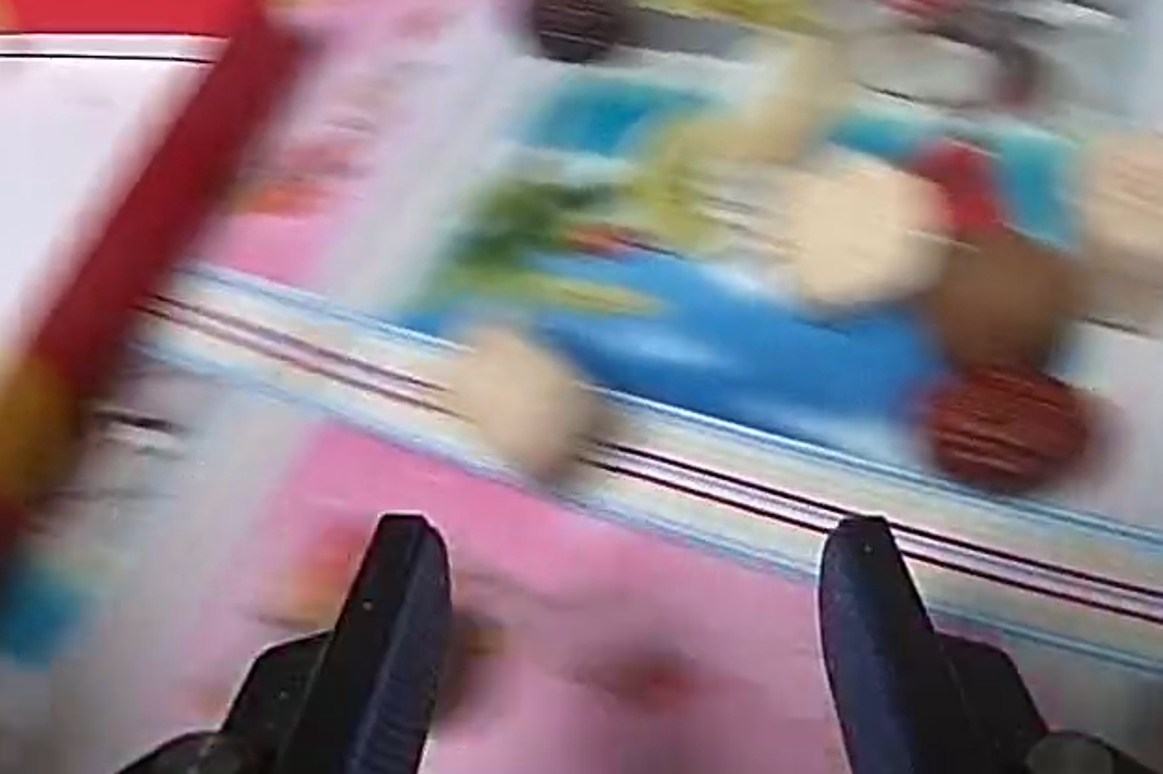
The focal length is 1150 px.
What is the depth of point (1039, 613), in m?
0.15
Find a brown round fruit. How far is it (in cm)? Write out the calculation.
Location: (1002, 432)
Endpoints: (1009, 369), (1009, 492)
Span in pixels = 492 - 369 = 123 px
Real span: about 1.8 cm
Depth = focal length * real span / span in pixels = 1150 * 1.8 / 123 = 16.8 cm
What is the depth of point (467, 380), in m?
0.17
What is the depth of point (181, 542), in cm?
19.1
